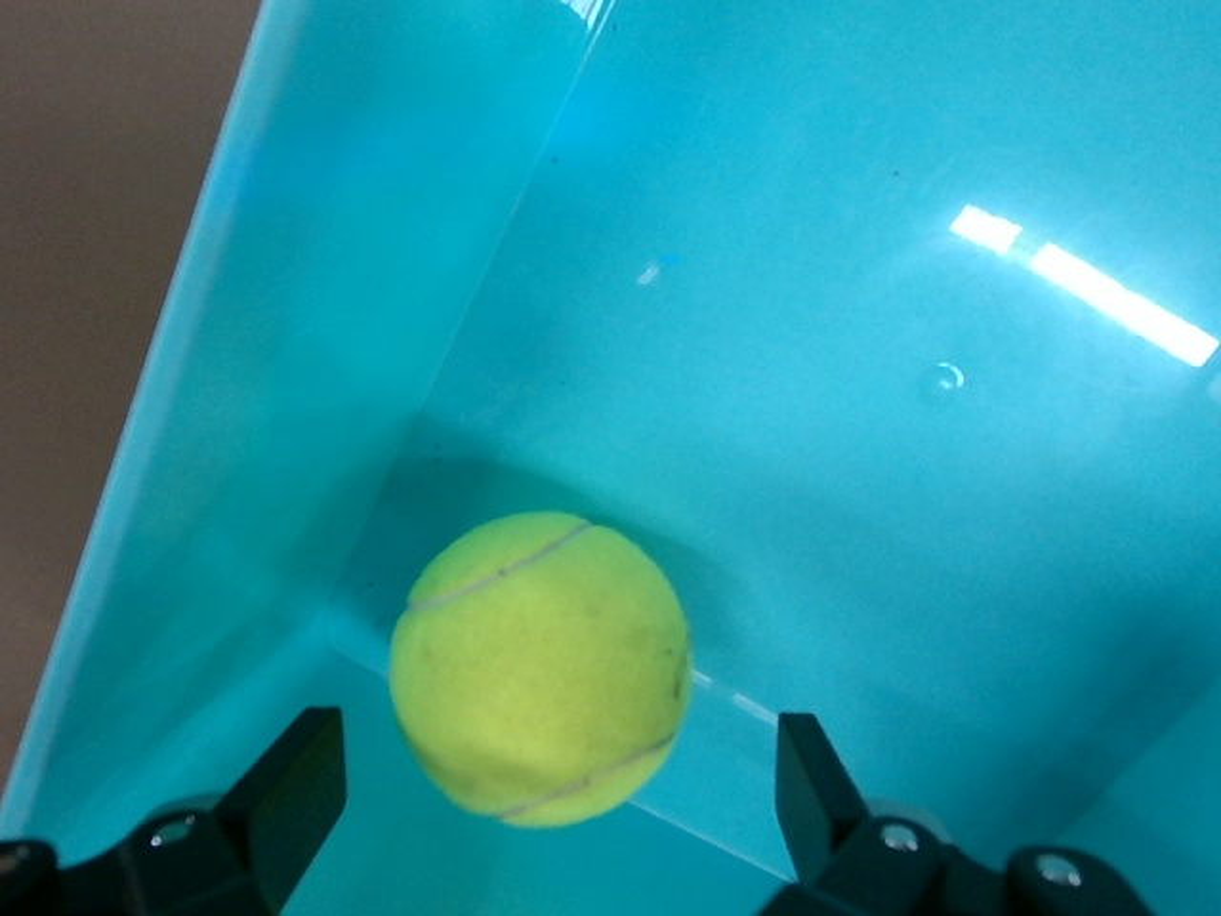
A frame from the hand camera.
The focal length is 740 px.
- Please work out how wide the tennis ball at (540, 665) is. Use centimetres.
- 6.3 cm wide.
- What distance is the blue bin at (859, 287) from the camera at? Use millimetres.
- Close to 168 mm.
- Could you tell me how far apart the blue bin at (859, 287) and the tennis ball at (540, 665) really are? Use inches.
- roughly 4.3 in
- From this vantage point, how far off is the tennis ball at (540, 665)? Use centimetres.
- 14.2 cm, roughly.
